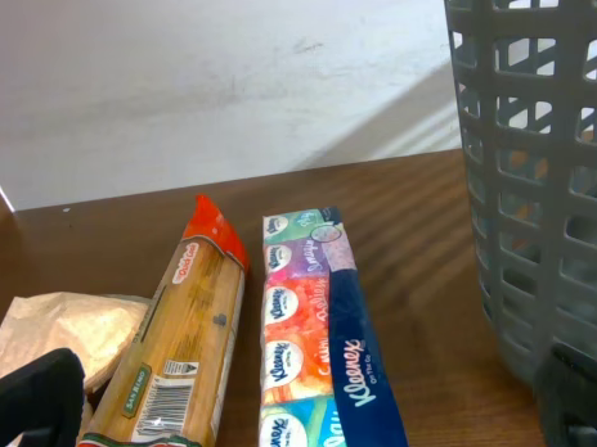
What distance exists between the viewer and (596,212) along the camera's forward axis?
0.156m

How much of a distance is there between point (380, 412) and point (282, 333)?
0.281ft

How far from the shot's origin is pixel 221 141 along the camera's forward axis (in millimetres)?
618

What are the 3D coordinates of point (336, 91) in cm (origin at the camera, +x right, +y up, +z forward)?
(5.3, 18.0, 56.9)

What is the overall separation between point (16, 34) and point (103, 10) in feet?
0.410

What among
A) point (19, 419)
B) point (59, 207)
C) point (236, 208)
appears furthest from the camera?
point (59, 207)

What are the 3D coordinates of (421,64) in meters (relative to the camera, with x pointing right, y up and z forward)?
(0.163, 0.210, 0.541)

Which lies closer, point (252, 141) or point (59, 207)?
point (252, 141)

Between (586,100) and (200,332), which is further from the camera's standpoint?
(200,332)

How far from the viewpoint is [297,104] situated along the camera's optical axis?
0.581 metres

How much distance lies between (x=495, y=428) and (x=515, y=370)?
4.0 centimetres

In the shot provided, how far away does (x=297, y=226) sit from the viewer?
38.1 cm

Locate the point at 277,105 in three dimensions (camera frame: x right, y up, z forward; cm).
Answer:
(-2.8, 16.4, 58.5)

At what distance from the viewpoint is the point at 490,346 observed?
0.294 m

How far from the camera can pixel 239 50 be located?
1.813ft

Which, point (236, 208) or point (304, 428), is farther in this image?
point (236, 208)

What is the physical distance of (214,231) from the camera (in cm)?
39.0

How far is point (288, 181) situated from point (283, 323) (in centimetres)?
34.9

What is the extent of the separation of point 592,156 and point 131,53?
568 millimetres

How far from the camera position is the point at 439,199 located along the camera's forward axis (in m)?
0.484

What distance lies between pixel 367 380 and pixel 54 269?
44.0 cm

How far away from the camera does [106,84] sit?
1.934 feet

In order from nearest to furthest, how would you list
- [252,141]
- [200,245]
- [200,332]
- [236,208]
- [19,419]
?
[19,419] → [200,332] → [200,245] → [236,208] → [252,141]
